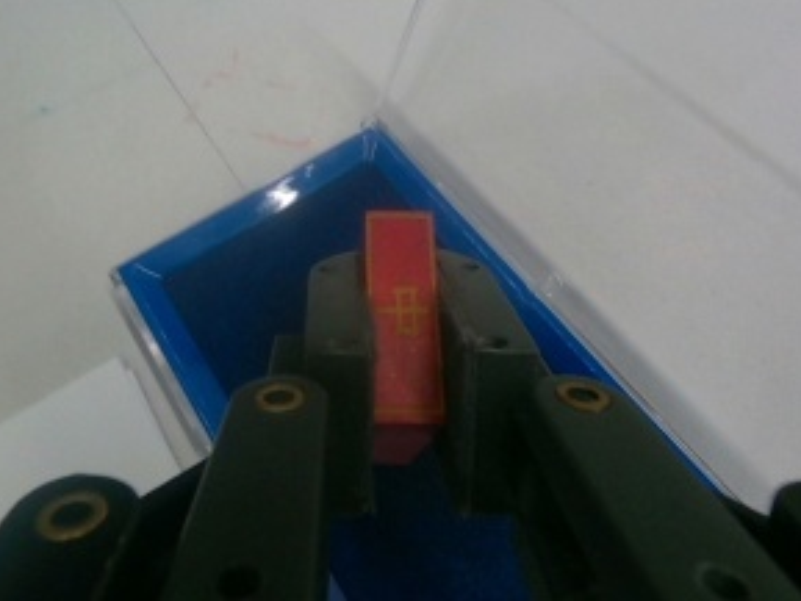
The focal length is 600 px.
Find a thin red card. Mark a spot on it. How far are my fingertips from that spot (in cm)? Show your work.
Where the fingertips would meet: at (387, 303), depth ≈ 11.2 cm
Thin red card: at (400, 317), depth ≈ 9.2 cm
Forward = object depth − fingertip depth = 9.2 − 11.2 = -2.0 cm
Right of the fingertips ≈ 0.0 cm
Down from the fingertips ≈ 0.1 cm
Total distance = √(forward² + right² + down²) = √((-2.0)² + 0.0² + 0.1²) = 2.0 cm
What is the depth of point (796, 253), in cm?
16.6
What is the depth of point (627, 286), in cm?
16.4
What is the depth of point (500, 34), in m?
0.213
